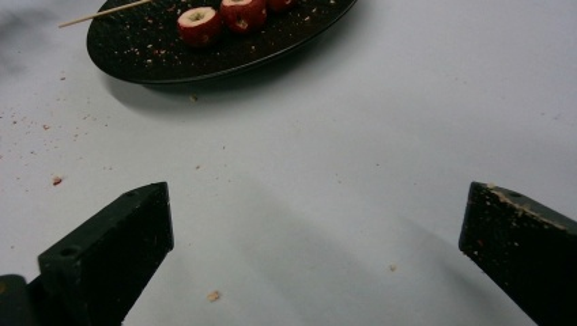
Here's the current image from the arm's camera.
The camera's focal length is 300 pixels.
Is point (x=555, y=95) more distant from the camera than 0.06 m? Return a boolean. True
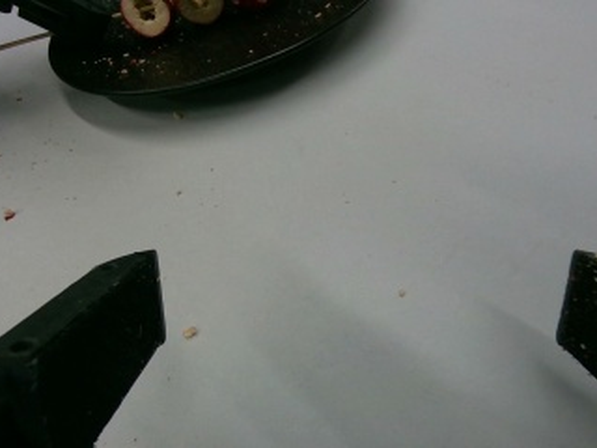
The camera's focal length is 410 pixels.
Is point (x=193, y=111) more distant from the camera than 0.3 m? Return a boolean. False
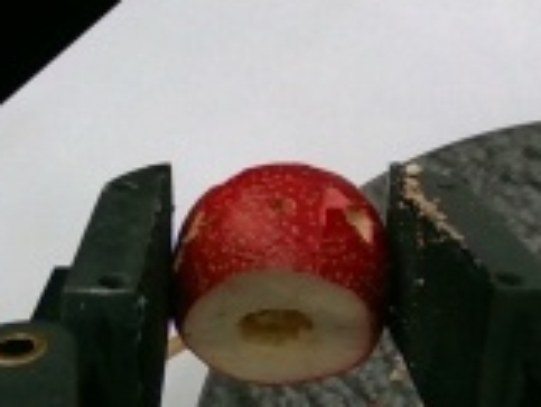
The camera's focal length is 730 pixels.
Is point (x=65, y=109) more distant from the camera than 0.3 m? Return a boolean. True
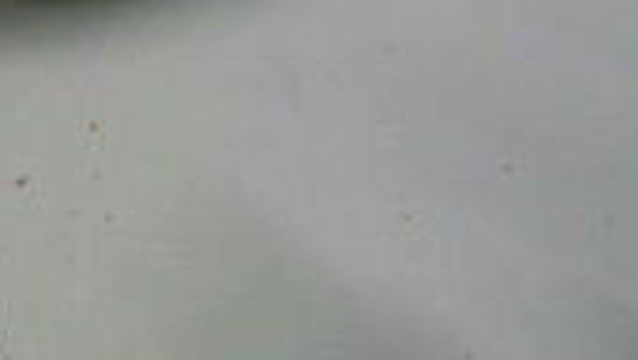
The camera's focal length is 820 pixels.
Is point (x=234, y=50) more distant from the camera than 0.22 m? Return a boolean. False
